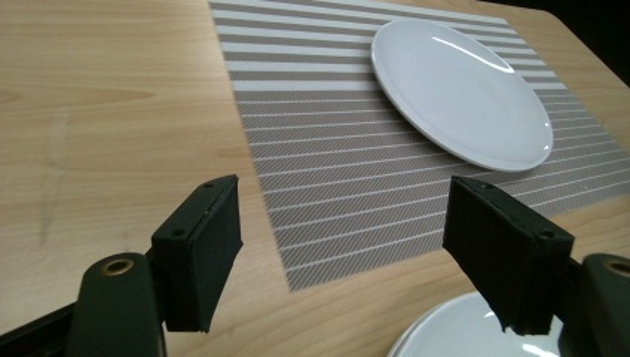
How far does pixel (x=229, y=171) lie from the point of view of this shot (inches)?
8.2
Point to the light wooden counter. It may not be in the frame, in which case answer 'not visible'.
(x=95, y=112)
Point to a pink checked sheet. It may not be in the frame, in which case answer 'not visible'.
not visible
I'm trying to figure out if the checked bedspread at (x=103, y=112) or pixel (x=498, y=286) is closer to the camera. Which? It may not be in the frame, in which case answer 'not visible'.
not visible
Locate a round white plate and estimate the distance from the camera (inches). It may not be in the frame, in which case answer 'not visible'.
(x=459, y=89), 13.4 inches
